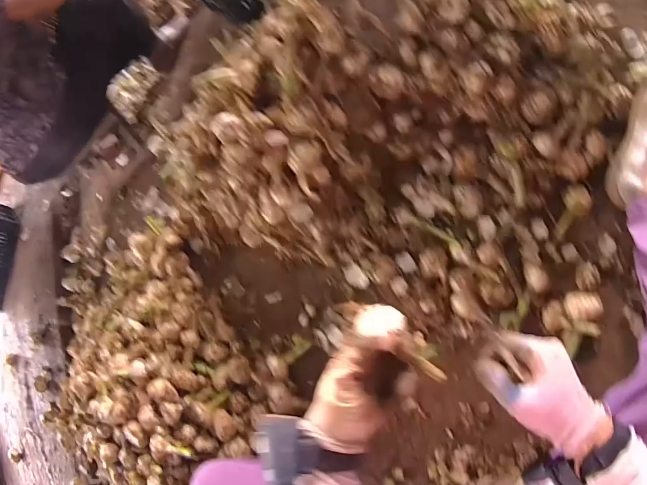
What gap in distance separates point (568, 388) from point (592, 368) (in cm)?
34.5

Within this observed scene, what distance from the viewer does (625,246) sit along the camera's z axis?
1.646ft

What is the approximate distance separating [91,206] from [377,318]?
3.925 ft

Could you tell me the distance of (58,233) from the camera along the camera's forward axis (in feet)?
4.041

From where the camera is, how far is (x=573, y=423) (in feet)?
0.812

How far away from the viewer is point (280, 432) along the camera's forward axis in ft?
1.048

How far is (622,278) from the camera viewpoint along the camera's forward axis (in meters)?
0.490

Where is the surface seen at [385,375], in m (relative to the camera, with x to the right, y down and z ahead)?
(0.055, 0.122, 0.344)

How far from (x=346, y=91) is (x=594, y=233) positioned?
0.463 metres

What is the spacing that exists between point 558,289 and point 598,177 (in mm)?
198

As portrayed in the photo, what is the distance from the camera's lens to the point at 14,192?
1.356 meters

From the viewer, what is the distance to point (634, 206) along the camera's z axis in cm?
42.9

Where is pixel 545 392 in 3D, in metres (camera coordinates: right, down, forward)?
(0.175, 0.121, 0.263)

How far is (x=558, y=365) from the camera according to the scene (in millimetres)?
272

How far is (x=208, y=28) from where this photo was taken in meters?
1.082

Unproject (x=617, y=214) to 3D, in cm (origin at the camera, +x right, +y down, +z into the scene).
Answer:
(48.0, -4.8, 51.9)
